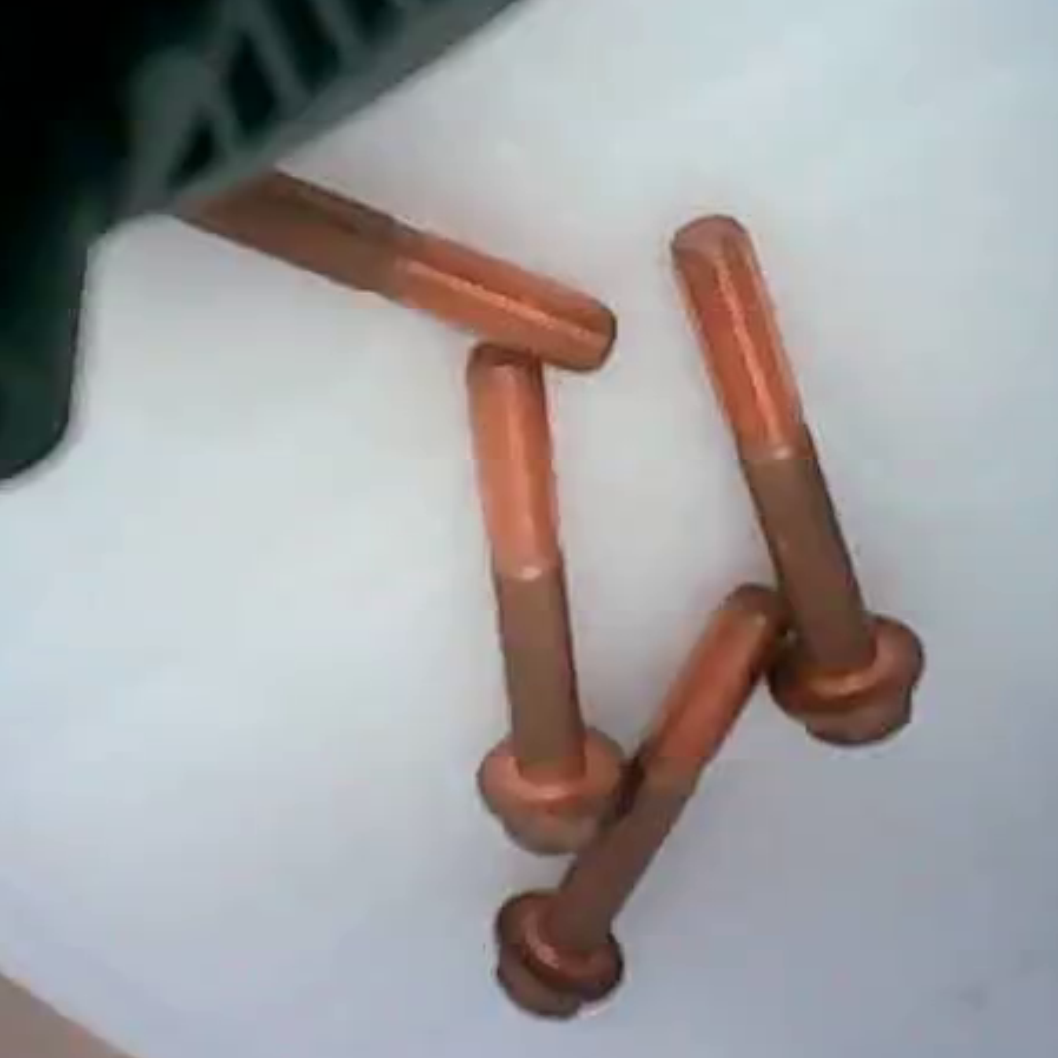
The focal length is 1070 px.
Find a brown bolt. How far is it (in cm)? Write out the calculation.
Pixel: (557, 948)
Edges: (529, 1012), (719, 609)
Span in the image = √((719 - 529)² + (1012 - 609)²) = 446 px
True span ≈ 6.3 cm
Depth = focal length · true span / span in the image = 1070 · 6.3 / 446 = 15.1 cm
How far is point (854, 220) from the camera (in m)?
0.15
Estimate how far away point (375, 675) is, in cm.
16.4
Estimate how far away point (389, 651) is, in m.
0.16
